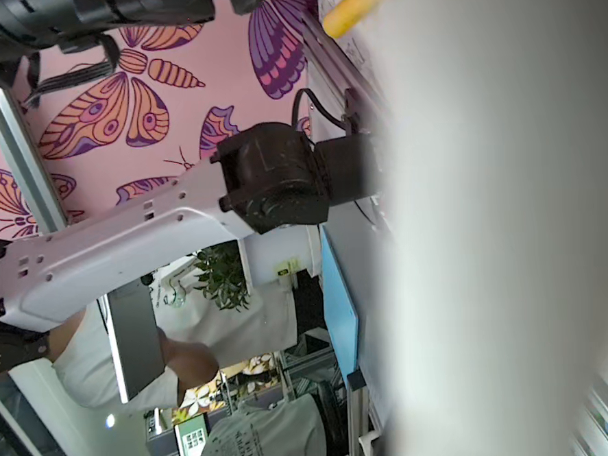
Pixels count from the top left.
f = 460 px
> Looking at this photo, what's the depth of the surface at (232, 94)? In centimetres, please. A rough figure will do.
around 74 centimetres
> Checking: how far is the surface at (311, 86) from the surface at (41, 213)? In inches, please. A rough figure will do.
around 16 inches
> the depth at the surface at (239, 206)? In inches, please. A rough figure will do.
around 16 inches
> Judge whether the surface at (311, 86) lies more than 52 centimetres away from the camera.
yep
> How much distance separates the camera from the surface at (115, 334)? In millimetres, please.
around 1032 millimetres
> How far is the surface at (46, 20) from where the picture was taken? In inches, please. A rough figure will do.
around 9 inches
